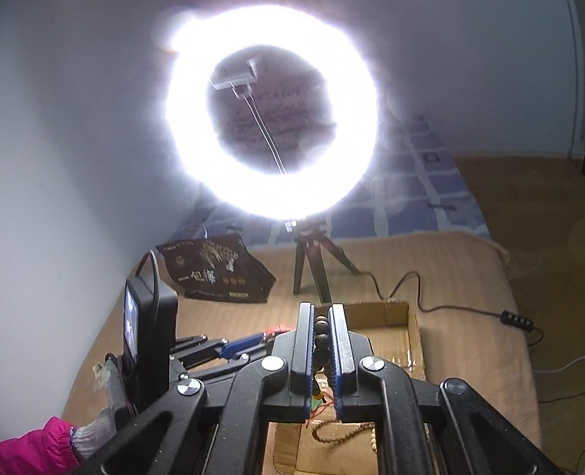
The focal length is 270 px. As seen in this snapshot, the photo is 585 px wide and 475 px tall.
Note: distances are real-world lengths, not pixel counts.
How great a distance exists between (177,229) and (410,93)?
1363mm

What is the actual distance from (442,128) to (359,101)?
4.772 feet

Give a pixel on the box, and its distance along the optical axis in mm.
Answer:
(414,343), 322 mm

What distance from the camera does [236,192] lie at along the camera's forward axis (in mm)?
366

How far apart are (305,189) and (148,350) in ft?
0.82

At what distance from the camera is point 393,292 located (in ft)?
1.46

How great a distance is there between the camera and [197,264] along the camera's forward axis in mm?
550

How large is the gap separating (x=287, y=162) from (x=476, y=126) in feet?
5.01

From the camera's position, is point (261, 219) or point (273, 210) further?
point (261, 219)

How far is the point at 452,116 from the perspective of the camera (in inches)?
48.81

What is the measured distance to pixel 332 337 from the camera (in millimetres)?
94

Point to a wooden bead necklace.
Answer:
[320, 333]

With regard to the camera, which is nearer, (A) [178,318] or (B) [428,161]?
(A) [178,318]

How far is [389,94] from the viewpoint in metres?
1.28

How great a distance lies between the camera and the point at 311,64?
0.707ft

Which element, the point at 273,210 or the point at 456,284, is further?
the point at 456,284

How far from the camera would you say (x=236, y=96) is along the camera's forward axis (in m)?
0.28

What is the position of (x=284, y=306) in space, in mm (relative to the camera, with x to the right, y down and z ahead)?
(-17, 133, 508)

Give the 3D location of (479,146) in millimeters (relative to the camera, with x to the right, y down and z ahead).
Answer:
(1142, -573, 1297)
